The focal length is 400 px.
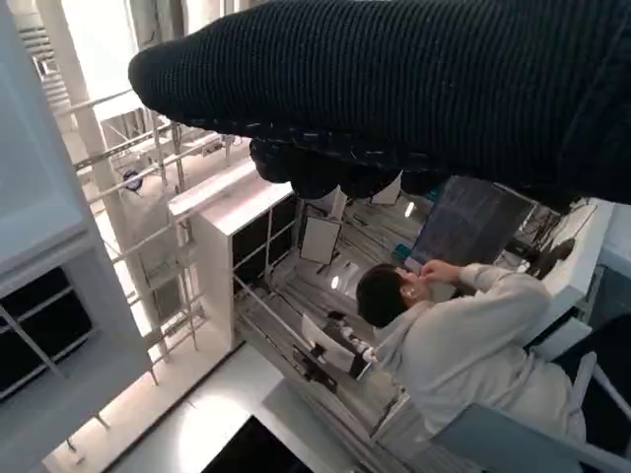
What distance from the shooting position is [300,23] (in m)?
0.07

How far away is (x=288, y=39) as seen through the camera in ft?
0.22

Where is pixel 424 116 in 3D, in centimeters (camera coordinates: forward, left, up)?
(6.2, -1.7, 1.9)

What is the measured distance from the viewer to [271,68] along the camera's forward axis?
0.07 m

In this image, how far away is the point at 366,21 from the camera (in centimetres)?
6.4

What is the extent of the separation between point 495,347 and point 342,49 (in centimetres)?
108.1

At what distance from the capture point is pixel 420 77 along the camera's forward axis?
0.06 metres

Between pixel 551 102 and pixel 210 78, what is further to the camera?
pixel 210 78

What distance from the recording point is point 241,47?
0.07m

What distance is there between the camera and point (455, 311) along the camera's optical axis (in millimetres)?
1015

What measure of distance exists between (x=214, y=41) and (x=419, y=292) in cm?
118.9

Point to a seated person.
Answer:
[463,341]

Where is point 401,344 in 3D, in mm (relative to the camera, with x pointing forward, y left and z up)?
(1085, -239, -300)

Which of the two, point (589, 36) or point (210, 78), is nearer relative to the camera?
point (589, 36)

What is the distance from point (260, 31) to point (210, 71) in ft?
0.04

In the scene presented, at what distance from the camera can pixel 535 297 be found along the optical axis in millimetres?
955
